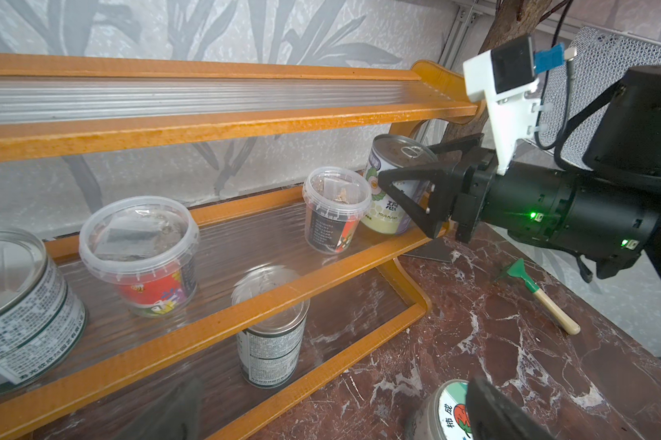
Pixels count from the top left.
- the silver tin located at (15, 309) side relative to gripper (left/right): left
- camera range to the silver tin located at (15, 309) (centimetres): 14.7
